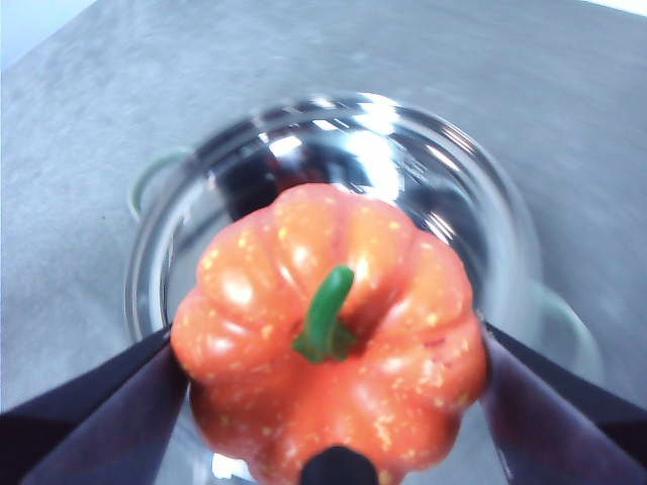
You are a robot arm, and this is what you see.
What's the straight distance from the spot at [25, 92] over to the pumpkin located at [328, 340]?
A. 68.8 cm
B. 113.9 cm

A

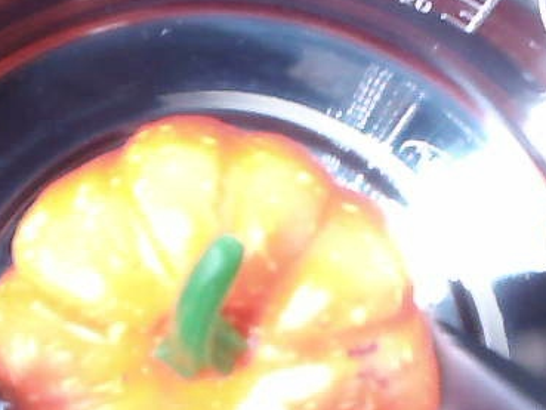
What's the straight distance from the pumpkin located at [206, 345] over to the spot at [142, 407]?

1.7 cm.

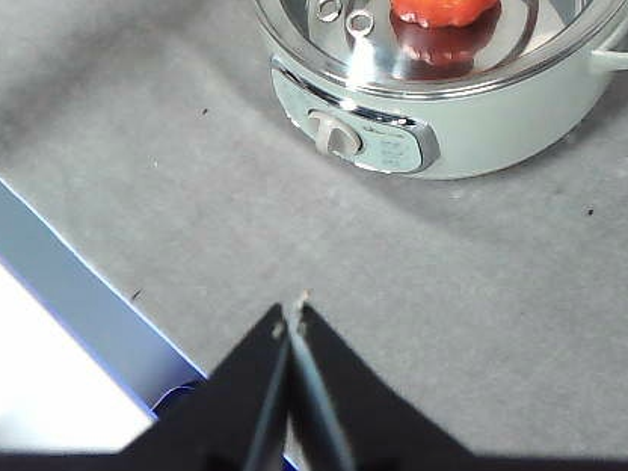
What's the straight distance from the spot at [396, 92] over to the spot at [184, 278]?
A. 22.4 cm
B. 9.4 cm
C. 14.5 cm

A

